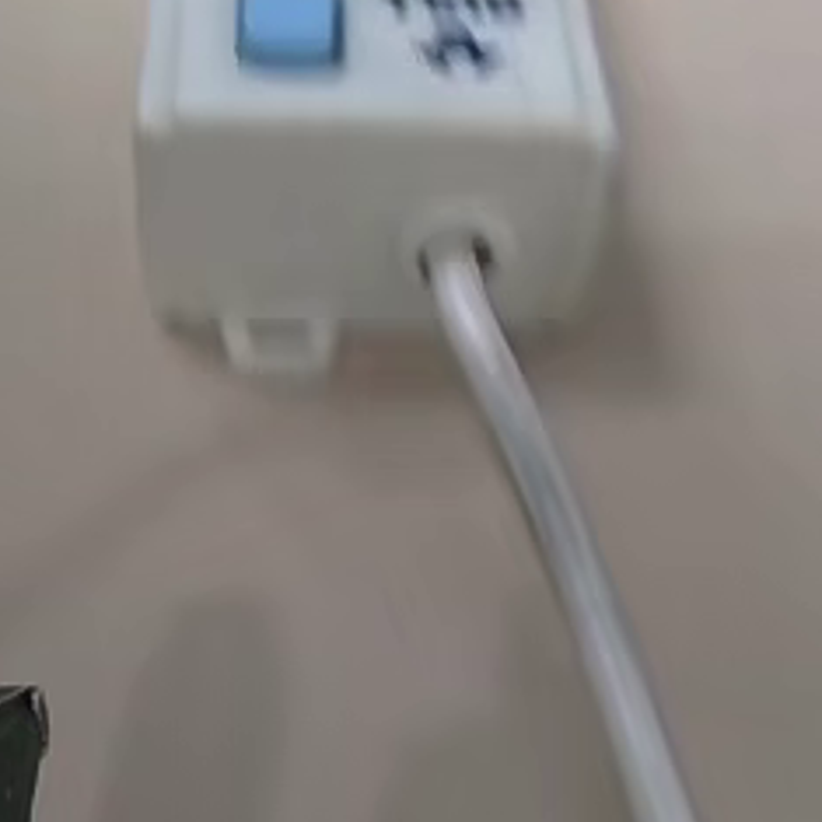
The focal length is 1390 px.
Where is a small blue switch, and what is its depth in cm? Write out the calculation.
Location: (292, 1)
Endpoints: (239, 13), (341, 13)
Span in the image = 341 - 239 = 102 px
Physical span ≈ 1.2 cm
Depth = focal length × physical span / span in the image = 1390 × 1.2 / 102 = 16.4 cm
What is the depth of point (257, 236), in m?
0.169
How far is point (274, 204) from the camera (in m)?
0.166
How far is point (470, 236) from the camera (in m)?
0.170
